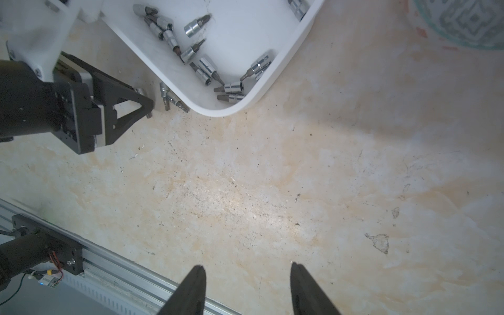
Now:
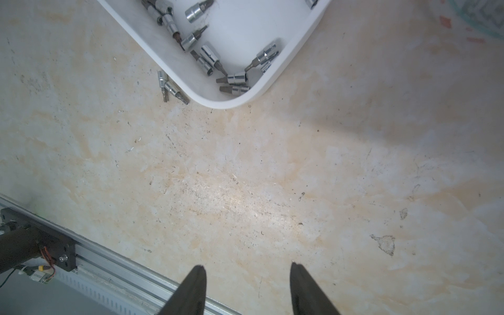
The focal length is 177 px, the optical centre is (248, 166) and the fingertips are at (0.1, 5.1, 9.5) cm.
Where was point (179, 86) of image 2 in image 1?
[178, 96]
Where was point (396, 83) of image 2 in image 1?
[383, 88]
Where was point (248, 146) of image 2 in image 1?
[245, 150]
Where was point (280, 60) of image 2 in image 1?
[271, 69]
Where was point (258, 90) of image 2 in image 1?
[252, 97]
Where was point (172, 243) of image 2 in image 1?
[174, 245]
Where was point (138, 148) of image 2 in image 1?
[141, 155]
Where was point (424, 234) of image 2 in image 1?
[417, 232]
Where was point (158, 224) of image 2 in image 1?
[161, 227]
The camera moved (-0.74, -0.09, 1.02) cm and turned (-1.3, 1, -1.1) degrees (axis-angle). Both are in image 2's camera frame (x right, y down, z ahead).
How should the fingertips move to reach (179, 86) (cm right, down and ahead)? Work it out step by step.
In image 1: (178, 96)
Lens distortion: small
With the camera's turn undone = (178, 96) rotated by (1.3, -1, 1.1) degrees = (175, 89)
Shift in x = 175 − 179 = -4 px, too small to triangulate
Estimated depth ≈ 22.9 cm
Right of the camera ≈ -9.0 cm
Down from the camera ≈ -9.6 cm
From the fingertips = (right, down, depth) − fingertips = (-9.0, -9.6, 22.9) − (0.1, 5.1, 9.5) = (-9.1, -14.7, 13.4) cm
Between the fingers? no
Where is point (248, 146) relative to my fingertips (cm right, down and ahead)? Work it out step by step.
In image 1: (245, 150)
Lens distortion: small
With the camera's turn undone = (245, 150) rotated by (1.3, -1, 1.1) degrees = (242, 146)
Shift in x = 242 − 248 = -6 px, too small to triangulate
Estimated depth ≈ 21.8 cm
Right of the camera ≈ 0.0 cm
Down from the camera ≈ -2.3 cm
From the fingertips = (right, down, depth) − fingertips = (0.0, -2.3, 21.8) − (0.1, 5.1, 9.5) = (-0.1, -7.4, 12.3) cm
Between the fingers? no
